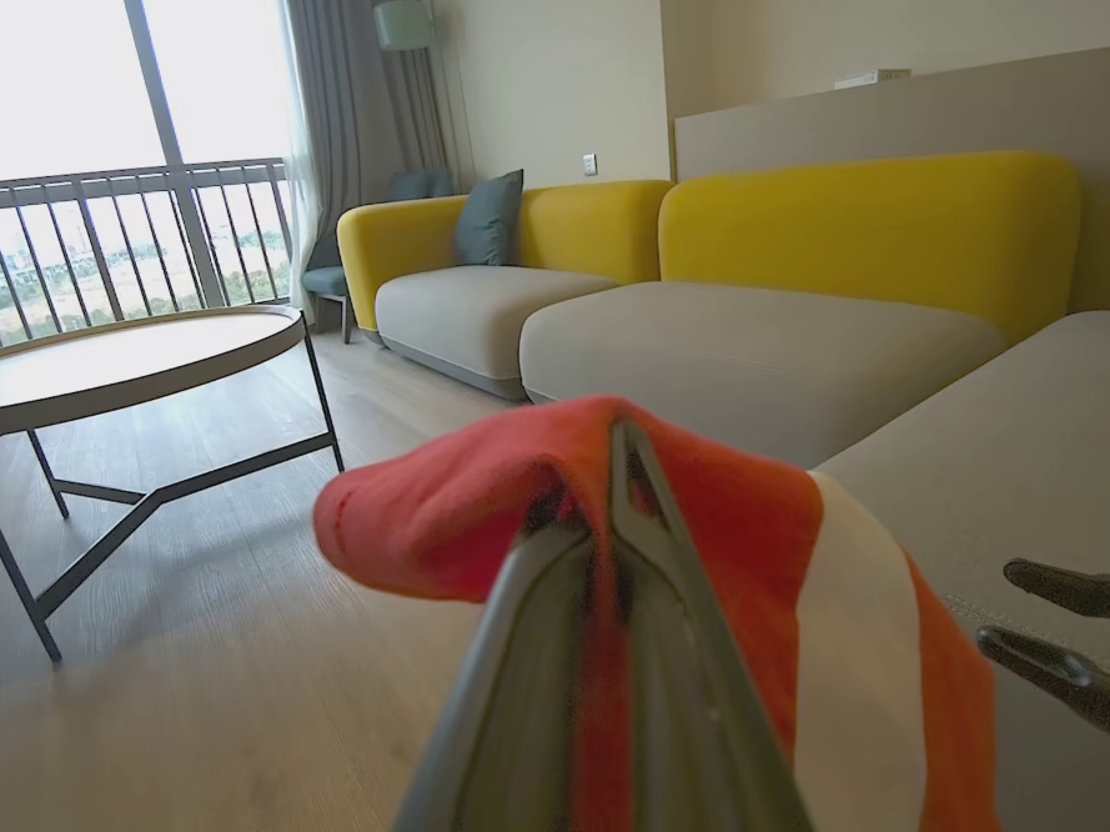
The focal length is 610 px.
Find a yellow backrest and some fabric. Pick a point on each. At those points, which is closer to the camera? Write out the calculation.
Yellow backrest: pixel (589, 224), depth ≈ 226.6 cm
Fabric: pixel (944, 230), depth ≈ 134.8 cm
Comparison: 134.8 < 226.6
Answer: fabric
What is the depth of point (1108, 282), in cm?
139.8
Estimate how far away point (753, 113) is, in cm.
201.7
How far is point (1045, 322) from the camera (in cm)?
131.4
